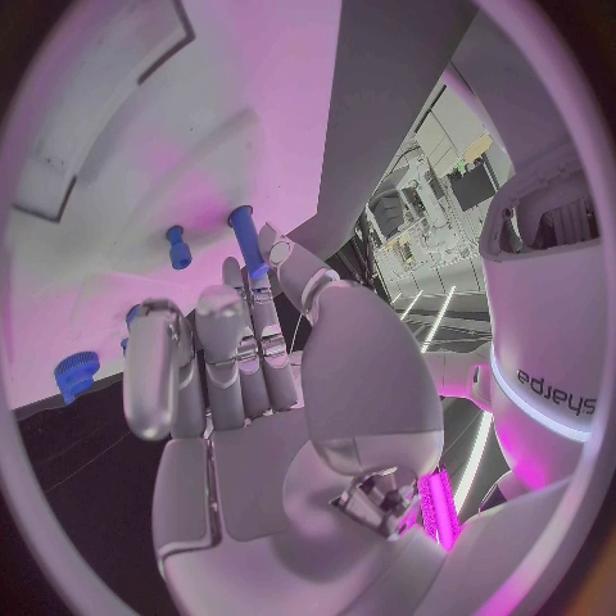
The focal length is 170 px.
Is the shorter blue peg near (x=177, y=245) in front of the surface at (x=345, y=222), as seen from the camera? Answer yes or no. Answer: yes
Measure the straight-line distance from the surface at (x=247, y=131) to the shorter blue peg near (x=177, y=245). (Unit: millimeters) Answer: Looks like 66 millimeters.
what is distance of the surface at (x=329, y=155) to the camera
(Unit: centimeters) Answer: Its depth is about 13.5 centimeters.
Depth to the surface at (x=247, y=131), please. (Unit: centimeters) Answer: Somewhere near 7.3 centimeters.
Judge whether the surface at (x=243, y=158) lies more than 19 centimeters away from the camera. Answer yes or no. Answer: no
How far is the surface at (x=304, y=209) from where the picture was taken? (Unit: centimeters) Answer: The surface at (x=304, y=209) sits about 20.3 centimeters away.
